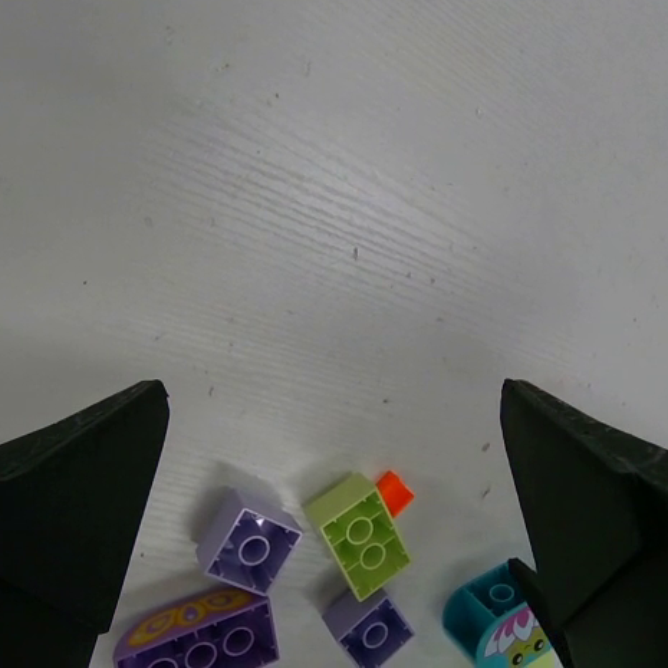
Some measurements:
With the orange stud as the goal, is the required motion of the purple brick seen at x=247, y=545 to the left or to the right in the image? Right
To place the lime green brick seen at x=352, y=517 at the purple brick seen at x=247, y=545, which direction across the image would it travel, left or right? Left
